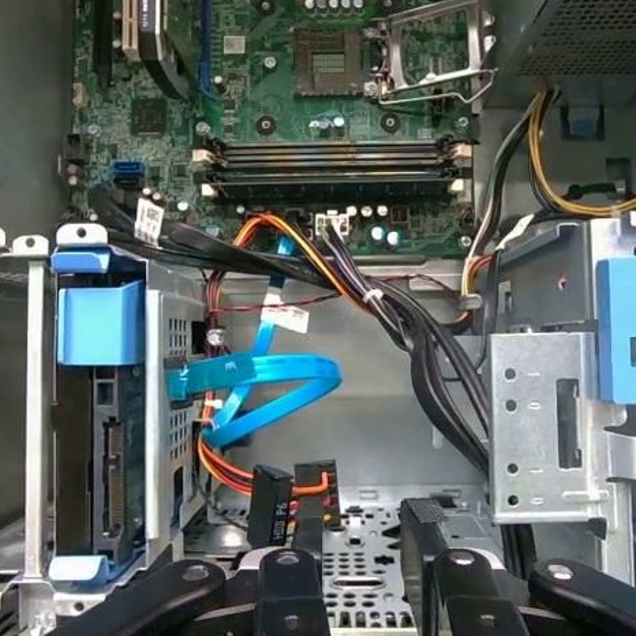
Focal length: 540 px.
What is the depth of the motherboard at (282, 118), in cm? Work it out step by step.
Actual size ≈ 24.3 cm
Endpoints: (74, 118), (475, 118)
Size in the image = 475 - 74 = 401 px
Depth = focal length × actual size / size in the image = 540 × 24.3 / 401 = 32.7 cm
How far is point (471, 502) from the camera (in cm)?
32.5
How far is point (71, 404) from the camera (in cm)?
18.5
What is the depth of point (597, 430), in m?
0.173
